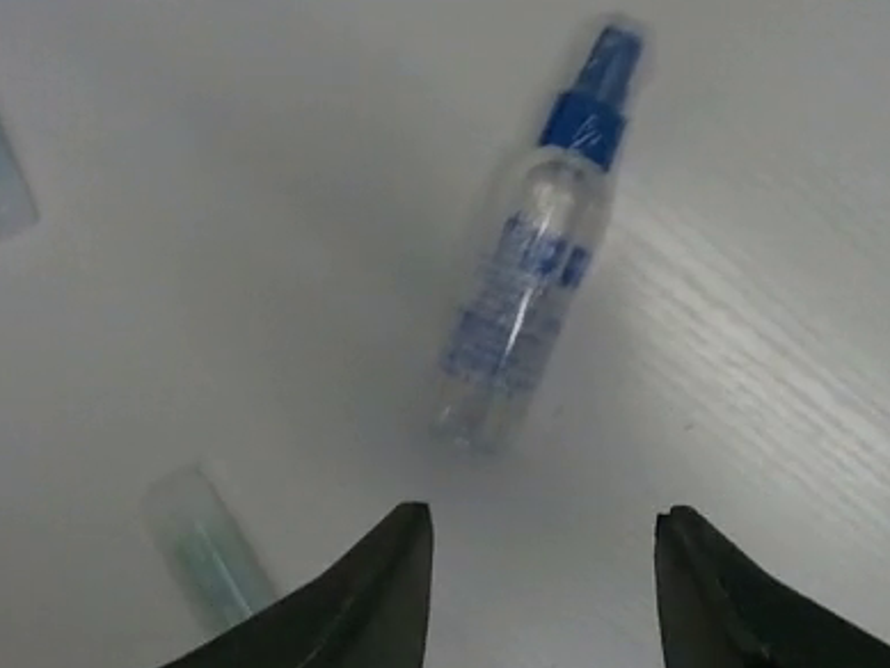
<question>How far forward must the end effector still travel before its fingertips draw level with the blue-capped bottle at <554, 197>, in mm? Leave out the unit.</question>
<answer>132</answer>
